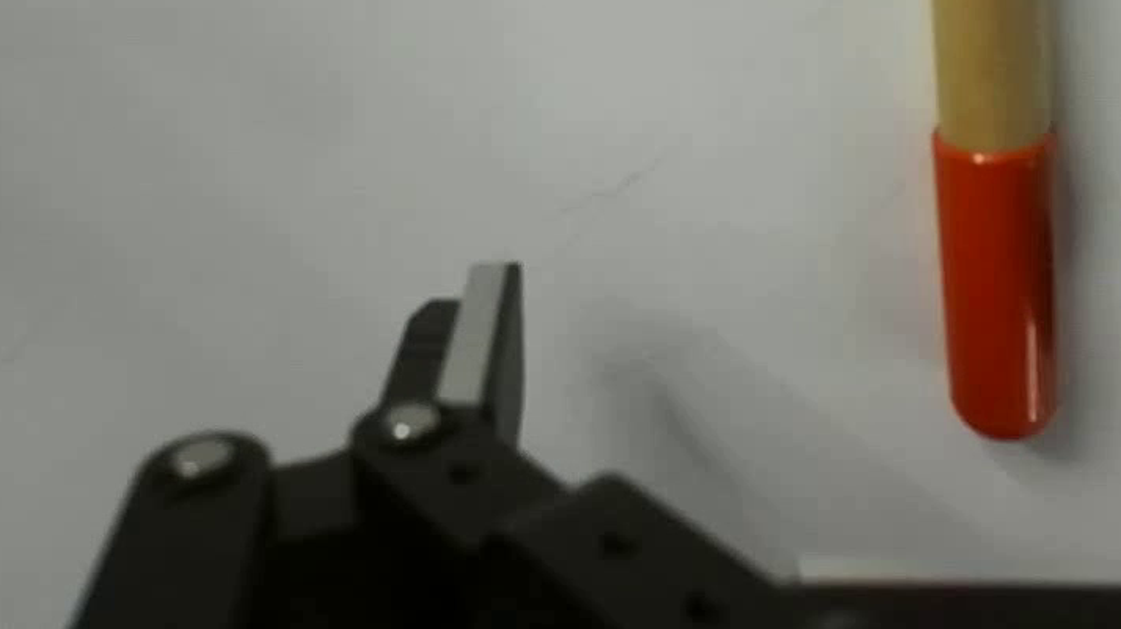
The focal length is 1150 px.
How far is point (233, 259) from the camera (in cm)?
18.3
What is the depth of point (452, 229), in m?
0.176
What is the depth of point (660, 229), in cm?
17.1
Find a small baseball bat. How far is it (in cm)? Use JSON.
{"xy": [989, 22], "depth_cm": 14.0}
